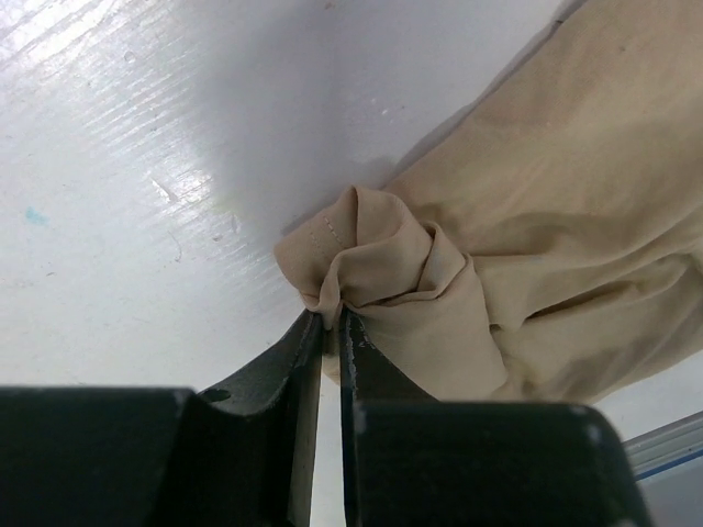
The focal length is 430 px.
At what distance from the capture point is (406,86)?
123 mm

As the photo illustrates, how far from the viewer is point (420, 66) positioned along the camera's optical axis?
120 millimetres

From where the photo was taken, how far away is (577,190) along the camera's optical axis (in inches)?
6.01

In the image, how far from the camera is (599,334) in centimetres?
20.9

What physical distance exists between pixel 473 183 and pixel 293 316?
0.09 m

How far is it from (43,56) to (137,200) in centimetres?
4.2

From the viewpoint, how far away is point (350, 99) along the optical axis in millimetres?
123

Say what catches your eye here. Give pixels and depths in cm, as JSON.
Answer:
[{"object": "tan t-shirt", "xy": [549, 210], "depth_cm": 15.7}]

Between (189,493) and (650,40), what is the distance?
154 mm

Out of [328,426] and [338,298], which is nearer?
[338,298]

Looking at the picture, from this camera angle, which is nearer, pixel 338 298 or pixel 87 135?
pixel 87 135

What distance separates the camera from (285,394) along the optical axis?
83mm

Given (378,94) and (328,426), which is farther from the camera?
(328,426)

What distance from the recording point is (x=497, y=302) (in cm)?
17.5

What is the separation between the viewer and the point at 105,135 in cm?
11.7

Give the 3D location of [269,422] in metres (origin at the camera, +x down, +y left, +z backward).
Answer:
(0.025, 0.013, -0.068)

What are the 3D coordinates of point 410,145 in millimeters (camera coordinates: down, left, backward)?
(-38, -19, -135)

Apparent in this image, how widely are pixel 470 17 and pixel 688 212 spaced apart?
0.11m
